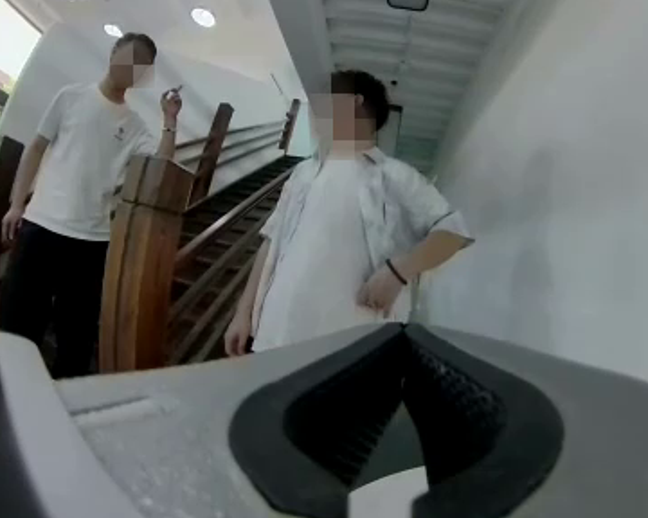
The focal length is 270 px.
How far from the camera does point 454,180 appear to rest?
75.71 inches

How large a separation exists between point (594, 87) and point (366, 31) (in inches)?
60.87

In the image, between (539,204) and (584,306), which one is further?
(539,204)

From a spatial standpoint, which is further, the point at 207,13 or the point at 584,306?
the point at 207,13

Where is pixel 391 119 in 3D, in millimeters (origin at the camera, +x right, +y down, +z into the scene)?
(511, -1129, 1954)

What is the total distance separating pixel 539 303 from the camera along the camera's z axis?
0.701 meters

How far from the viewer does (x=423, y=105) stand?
6.846ft

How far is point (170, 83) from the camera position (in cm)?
233.2

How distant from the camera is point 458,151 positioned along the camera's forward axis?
1861 millimetres

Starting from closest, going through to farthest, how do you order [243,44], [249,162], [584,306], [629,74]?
[629,74] → [584,306] → [243,44] → [249,162]

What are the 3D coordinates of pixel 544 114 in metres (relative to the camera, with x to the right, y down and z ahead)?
(0.745, -0.479, 0.629)

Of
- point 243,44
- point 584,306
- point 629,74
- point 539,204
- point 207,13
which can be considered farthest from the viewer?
point 243,44

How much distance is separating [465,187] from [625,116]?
1364 mm

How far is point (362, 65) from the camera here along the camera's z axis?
1758 millimetres

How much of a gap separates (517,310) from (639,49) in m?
0.911

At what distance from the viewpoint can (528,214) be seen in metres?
0.781

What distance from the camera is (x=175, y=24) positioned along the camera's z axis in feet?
6.614

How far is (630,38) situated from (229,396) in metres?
0.848

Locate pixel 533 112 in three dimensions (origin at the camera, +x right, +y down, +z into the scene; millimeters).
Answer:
(772, -532, 704)

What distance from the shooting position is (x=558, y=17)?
1.437ft

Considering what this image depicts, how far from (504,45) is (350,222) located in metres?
1.305

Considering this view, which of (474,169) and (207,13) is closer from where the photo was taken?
(474,169)

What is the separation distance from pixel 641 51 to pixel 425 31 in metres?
1.450
